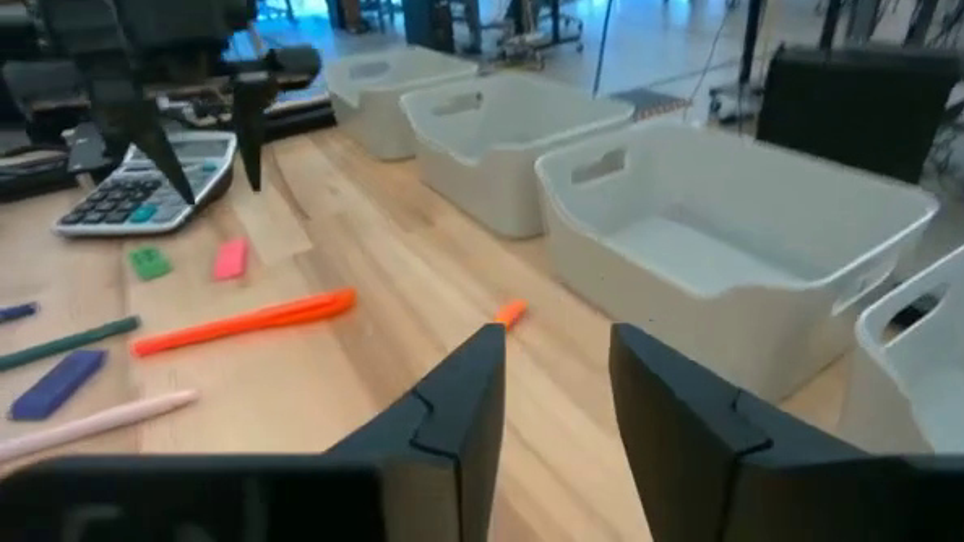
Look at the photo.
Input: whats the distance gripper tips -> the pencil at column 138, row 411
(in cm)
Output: Approx. 28.2 centimeters.
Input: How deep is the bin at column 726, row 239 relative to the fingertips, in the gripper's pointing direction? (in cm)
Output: Approx. 27.5 centimeters.
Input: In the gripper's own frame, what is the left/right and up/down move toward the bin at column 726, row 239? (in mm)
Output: Right 146 millimeters and down 71 millimeters.
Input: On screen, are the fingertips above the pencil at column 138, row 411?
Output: Yes.
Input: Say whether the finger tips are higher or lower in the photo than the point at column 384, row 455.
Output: Higher.
